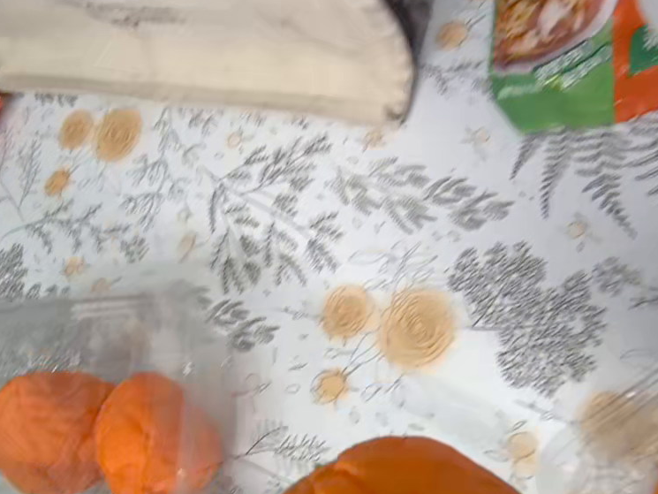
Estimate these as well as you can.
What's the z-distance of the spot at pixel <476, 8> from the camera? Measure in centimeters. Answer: About 35.7 centimeters.
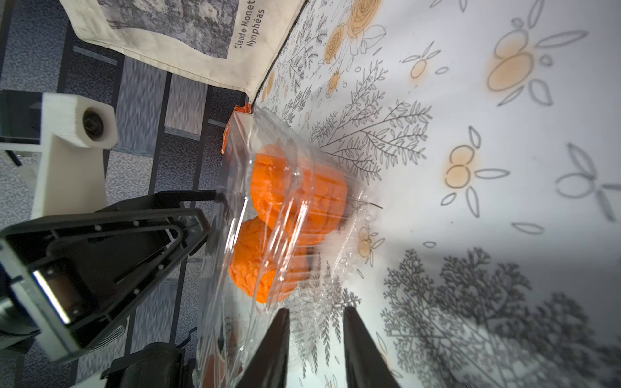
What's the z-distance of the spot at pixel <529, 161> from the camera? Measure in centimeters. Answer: About 6.9 centimeters.
